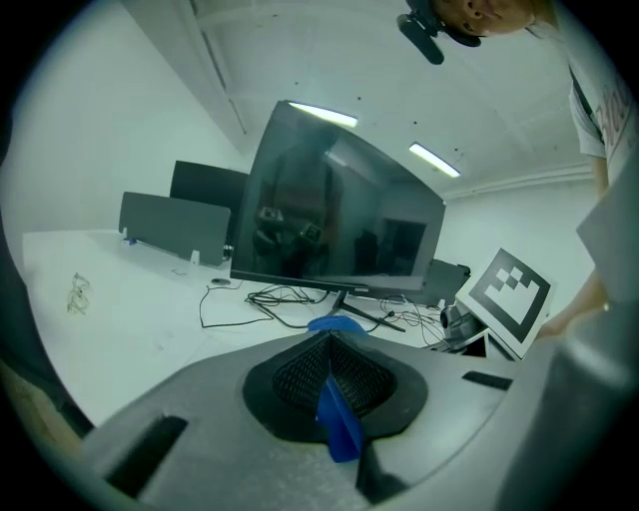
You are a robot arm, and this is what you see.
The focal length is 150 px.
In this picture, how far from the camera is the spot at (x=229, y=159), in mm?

2521 millimeters.

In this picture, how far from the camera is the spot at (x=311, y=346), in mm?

84 millimeters.

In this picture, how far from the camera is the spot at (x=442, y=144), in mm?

2080 millimeters.

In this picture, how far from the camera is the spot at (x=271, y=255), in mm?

278 millimeters.

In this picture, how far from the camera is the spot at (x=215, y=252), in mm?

537 millimeters.

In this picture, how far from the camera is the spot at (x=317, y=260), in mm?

317 millimeters.

